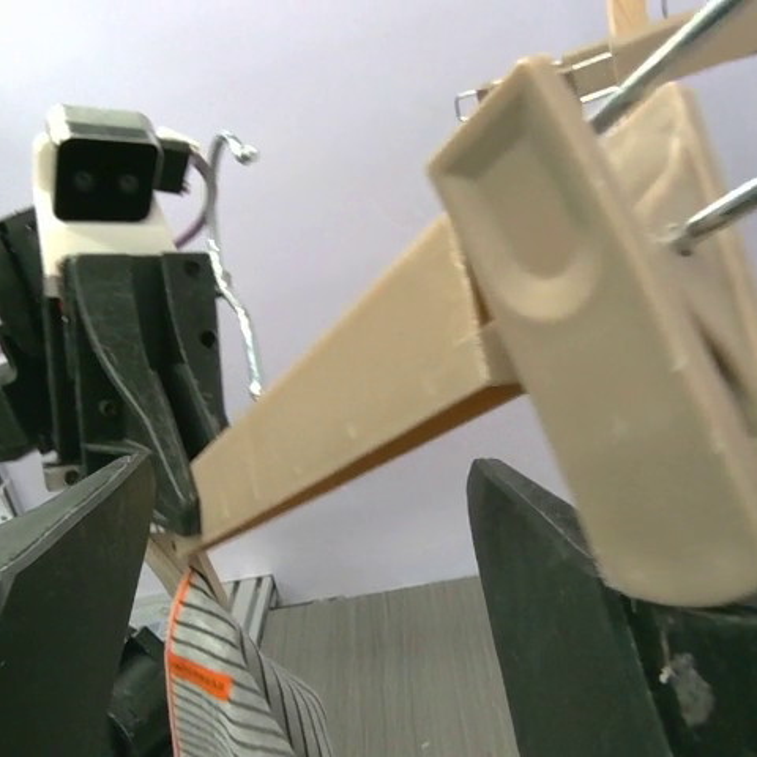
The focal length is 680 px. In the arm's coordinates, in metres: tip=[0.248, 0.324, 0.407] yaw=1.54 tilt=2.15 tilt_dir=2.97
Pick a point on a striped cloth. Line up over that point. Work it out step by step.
Striped cloth: pixel (246, 710)
Spot straight below the gripper: (305, 469)
Offset right in the image ≈ -0.048 m
Offset up in the image ≈ 0.065 m (measured in the arm's xy plane; from this camera angle, the point appears below the landing spot)
Image right, in the arm's axes = (cos(yaw), sin(yaw)) = (cos(1.54), sin(1.54)) = (0.031, 1.000)
Image up, in the arm's axes = (-sin(yaw), cos(yaw)) = (-1.000, 0.031)
Move = offset right × image right + offset up × image up = -0.048 × (0.031, 1.000) + 0.065 × (-1.000, 0.031) = (-0.066, -0.046) m
Goal = tip + move = (0.248, 0.324) + (-0.066, -0.046) = (0.182, 0.278) m
Length of the move = √((-0.066)² + (-0.046)²) = 0.080 m
Lined up already (within 0.02 m)? 0.080 ≥ 0.02, so no
